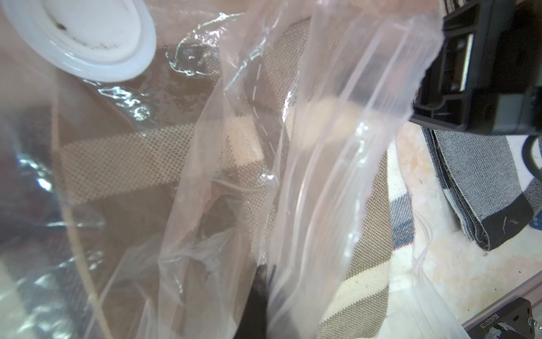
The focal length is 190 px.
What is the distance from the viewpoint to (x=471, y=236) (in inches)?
10.71

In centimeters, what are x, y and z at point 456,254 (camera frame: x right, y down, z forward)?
(28.6, 12.5, 28.9)

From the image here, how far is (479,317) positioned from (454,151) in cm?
26.6

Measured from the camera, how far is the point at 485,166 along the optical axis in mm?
255

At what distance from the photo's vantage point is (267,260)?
9.7 centimetres

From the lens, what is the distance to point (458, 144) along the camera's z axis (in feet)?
0.831

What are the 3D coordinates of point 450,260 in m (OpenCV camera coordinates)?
(0.276, 0.133, 0.286)

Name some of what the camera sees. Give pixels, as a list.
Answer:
- round white valve cap (82, 38)

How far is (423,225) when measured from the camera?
27.1cm

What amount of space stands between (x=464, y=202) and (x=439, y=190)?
0.101 ft

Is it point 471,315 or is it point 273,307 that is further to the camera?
point 471,315

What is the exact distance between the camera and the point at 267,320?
0.064 m

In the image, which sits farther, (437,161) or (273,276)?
(437,161)

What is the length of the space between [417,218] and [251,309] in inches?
11.67

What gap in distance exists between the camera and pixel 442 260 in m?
0.282

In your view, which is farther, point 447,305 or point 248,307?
point 447,305

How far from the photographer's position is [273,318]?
6.4 cm

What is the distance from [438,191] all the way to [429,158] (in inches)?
1.90
